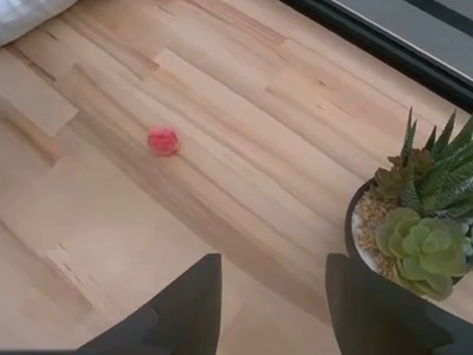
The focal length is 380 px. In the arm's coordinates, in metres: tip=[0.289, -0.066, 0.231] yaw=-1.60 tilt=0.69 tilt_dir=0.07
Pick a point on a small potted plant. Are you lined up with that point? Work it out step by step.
Small potted plant: pixel (433, 215)
Going straight down, the gripper lands at: (277, 309)
Offset right in the picture: about 0.117 m
Offset up in the picture: about 0.062 m
Picture right, in the arm's axes = (cos(yaw), sin(yaw)) = (cos(-1.60), sin(-1.60)) = (-0.029, -1.000)
Picture up, in the arm's axes = (-sin(yaw), cos(yaw)) = (1.000, -0.029)
Move = offset right * picture right + offset up * picture up = 0.117 * (-0.029, -1.000) + 0.062 * (1.000, -0.029) = (0.059, -0.119) m
Target = tip + move = (0.289, -0.066) + (0.059, -0.119) = (0.348, -0.185) m
Length of the move = sqrt(0.059^2 + (-0.119)^2) = 0.133 m
Lined up (within 0.02 m)? 0.133 >= 0.02, so no
